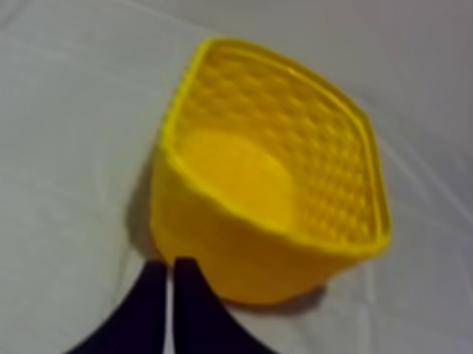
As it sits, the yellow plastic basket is 110 millimetres tall.
